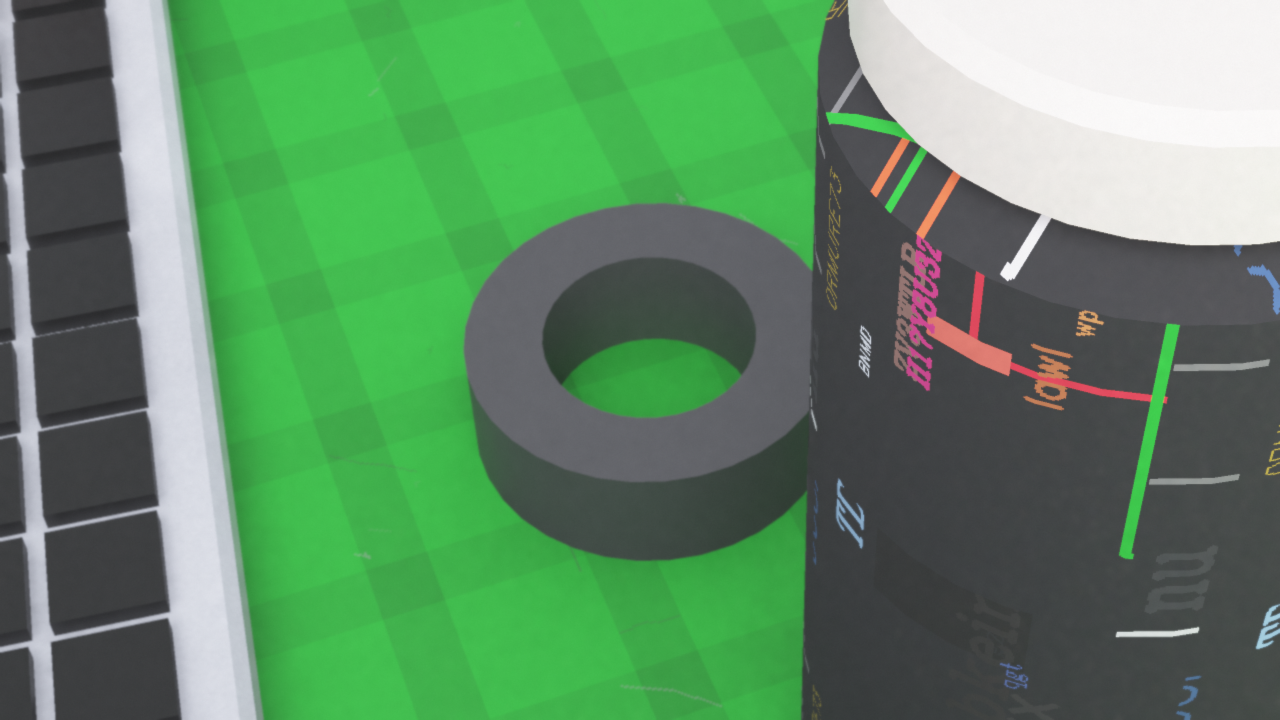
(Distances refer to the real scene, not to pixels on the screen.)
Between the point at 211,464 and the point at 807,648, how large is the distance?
0.10 m

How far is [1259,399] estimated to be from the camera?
0.19 meters

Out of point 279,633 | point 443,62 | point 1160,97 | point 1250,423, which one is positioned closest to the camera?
point 1160,97

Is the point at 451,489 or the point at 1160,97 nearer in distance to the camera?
the point at 1160,97

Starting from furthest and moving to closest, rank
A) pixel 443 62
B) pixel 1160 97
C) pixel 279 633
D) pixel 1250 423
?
1. pixel 443 62
2. pixel 279 633
3. pixel 1250 423
4. pixel 1160 97

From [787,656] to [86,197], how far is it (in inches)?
5.37

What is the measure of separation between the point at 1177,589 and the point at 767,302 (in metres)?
0.13

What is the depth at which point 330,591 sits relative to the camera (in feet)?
1.07

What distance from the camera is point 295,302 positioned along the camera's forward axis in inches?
14.38

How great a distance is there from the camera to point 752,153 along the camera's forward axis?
15.12 inches

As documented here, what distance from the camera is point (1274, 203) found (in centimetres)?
17.8

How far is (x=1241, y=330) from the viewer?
0.610 feet

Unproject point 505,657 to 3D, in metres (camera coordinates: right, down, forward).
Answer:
(-0.019, 0.043, 0.318)

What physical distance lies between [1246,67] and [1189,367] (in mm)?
27

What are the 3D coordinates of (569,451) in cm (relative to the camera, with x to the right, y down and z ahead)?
(-1.0, 1.3, 31.8)

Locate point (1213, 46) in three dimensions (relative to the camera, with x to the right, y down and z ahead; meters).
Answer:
(0.046, -0.025, 0.178)

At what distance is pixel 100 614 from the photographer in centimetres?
30.5

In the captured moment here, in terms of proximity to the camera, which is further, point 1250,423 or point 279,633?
point 279,633

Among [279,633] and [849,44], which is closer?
[849,44]

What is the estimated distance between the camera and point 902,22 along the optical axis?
185 millimetres

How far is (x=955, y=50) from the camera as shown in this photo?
0.595 feet

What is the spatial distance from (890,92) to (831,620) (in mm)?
81

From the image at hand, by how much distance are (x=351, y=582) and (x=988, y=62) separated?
0.571 ft
